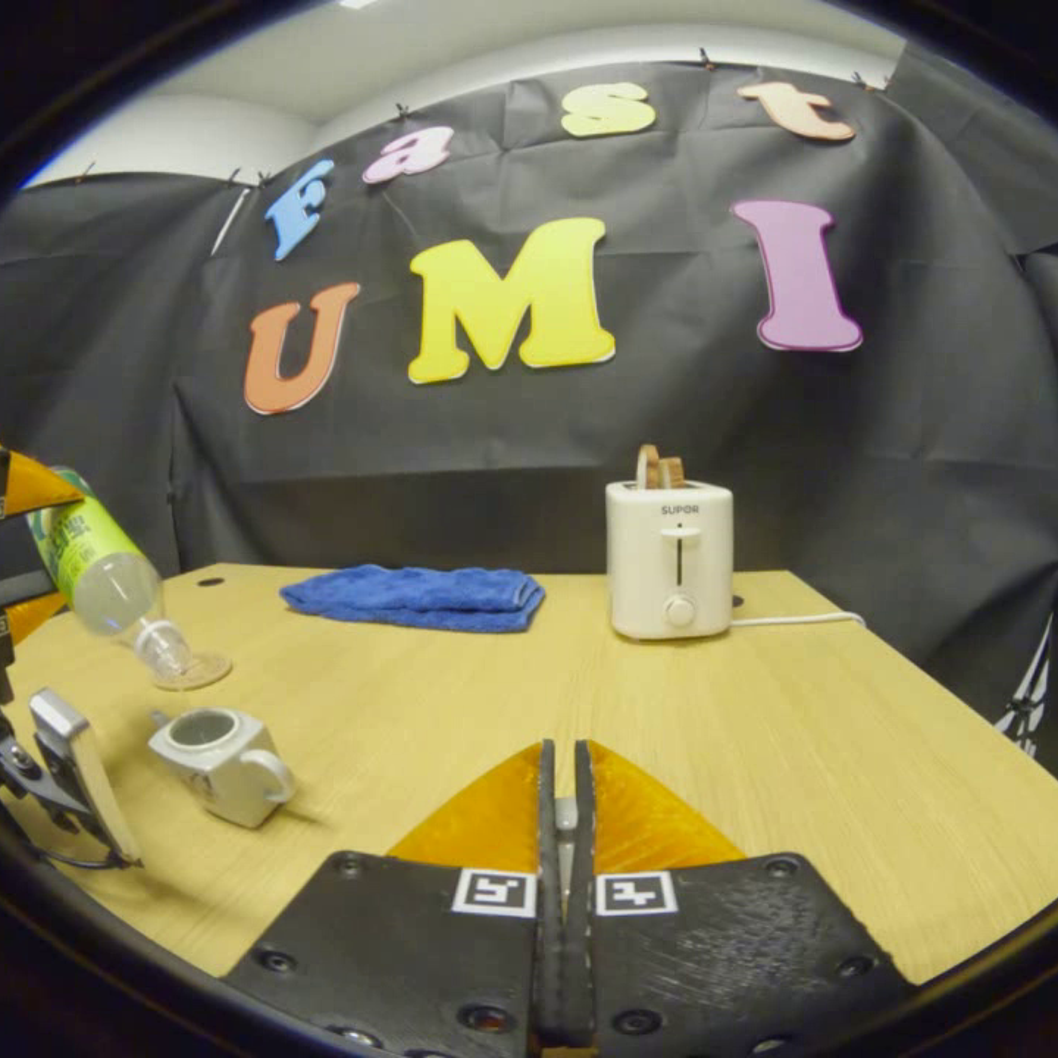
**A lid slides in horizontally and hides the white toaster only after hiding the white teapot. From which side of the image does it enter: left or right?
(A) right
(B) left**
(B) left

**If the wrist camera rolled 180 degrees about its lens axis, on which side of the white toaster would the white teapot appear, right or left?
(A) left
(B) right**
(B) right

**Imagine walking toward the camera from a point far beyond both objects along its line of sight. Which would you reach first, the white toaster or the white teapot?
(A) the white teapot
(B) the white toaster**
(B) the white toaster

